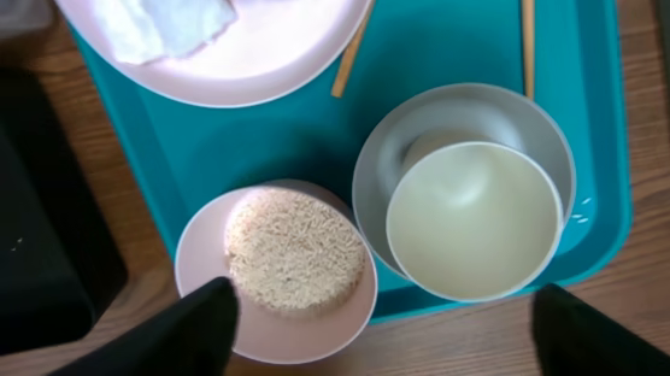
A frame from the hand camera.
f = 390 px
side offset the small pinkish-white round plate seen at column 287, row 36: 2 in left.
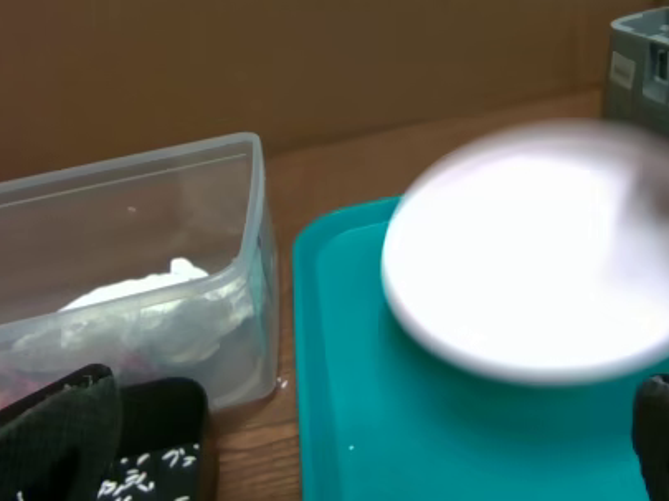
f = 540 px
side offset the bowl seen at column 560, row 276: 4 in right.
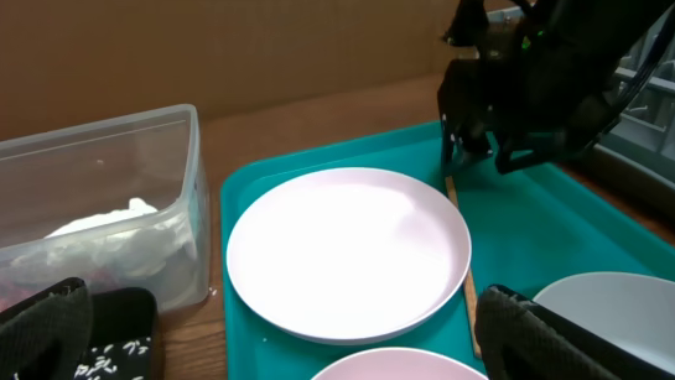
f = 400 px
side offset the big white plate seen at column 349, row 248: 2 in right.
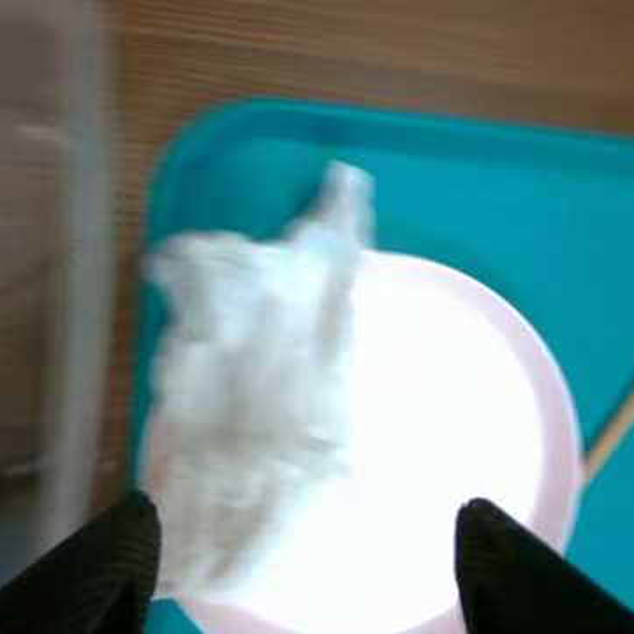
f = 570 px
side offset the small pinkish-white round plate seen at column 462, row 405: 3 in right.
